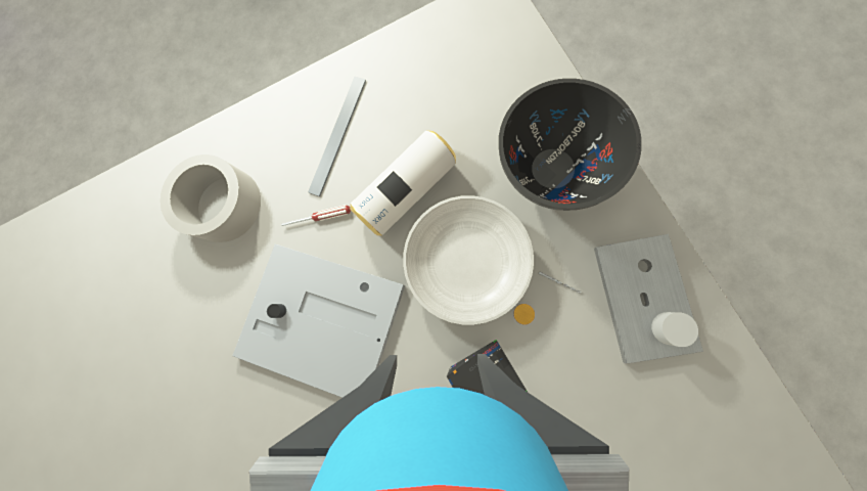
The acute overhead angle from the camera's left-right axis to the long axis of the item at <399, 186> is 44 degrees.
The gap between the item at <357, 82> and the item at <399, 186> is 5.9 cm.
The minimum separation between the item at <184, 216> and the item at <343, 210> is 4.0 cm.
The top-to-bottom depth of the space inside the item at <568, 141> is 7.5 cm.
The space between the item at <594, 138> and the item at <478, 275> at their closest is 2.4 cm.
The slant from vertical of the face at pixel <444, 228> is 60 degrees.
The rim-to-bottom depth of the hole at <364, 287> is 0.8 cm.
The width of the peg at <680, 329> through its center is 3.5 cm.
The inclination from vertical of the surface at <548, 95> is 14 degrees.
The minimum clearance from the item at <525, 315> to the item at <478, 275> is 2.1 cm.
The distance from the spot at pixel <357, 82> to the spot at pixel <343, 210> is 18.1 cm.
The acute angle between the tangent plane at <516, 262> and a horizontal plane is 40 degrees.
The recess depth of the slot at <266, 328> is 0.4 cm.
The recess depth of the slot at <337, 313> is 0.4 cm.
